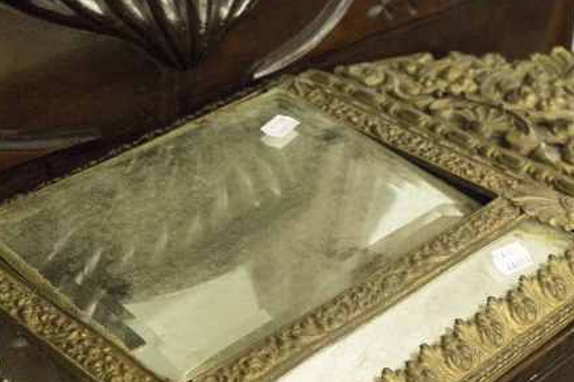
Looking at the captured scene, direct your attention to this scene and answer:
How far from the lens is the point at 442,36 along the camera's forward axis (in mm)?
1254

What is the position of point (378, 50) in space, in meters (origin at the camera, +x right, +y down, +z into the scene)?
(0.10, -0.16, 1.19)

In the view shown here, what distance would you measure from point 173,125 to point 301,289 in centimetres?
27

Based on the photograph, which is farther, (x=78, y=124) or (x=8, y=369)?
(x=78, y=124)

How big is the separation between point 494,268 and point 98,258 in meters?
0.31

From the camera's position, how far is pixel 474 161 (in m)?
0.95

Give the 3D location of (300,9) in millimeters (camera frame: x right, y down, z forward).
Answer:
(14, -184, 1096)

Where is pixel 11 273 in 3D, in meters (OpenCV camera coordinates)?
(-0.21, 0.06, 0.81)

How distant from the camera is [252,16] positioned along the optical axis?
106cm

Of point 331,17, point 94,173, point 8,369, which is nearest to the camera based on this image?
point 8,369

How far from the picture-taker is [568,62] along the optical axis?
45.0 inches

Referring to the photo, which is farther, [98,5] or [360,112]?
[360,112]

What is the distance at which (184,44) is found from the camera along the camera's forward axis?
0.90 meters

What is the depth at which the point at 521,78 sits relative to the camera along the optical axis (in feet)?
3.55

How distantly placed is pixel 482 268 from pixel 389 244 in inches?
3.0

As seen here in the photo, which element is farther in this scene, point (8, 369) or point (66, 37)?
point (66, 37)

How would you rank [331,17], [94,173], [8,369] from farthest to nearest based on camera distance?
1. [331,17]
2. [94,173]
3. [8,369]

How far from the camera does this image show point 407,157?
3.13 ft

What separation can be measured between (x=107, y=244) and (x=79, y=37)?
22 centimetres

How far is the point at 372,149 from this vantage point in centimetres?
96

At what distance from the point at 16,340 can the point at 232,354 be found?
154 millimetres

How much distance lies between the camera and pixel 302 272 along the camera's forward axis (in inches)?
31.8

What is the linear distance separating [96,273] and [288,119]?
0.89 ft
